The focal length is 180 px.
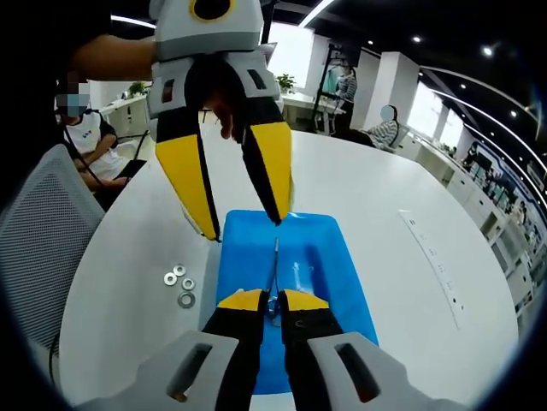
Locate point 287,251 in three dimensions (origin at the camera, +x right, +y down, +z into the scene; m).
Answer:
(0.016, 0.052, 0.218)

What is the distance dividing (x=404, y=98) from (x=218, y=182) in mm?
4579

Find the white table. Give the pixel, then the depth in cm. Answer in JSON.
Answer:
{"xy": [410, 188], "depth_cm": 45.3}

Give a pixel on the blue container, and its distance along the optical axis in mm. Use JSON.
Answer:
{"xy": [342, 282], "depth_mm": 159}

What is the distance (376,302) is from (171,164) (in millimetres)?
242

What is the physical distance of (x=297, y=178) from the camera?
0.363 m

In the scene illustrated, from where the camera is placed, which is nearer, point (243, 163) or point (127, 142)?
point (243, 163)

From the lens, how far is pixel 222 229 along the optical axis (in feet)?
0.763

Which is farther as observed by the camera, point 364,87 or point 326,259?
point 364,87

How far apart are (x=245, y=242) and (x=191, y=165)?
0.149 m

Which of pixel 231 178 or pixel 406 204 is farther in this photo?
pixel 406 204

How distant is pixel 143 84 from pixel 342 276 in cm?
403.4

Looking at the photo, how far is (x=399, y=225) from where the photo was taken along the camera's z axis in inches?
11.82

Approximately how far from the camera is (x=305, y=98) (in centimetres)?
209.8

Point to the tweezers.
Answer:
[275,262]

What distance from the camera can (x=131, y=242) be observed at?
0.183 metres

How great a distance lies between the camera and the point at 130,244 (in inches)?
7.12

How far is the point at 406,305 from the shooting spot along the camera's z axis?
0.559 feet

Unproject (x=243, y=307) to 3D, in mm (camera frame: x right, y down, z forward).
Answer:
(-17, 51, 83)

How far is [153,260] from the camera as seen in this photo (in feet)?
0.573
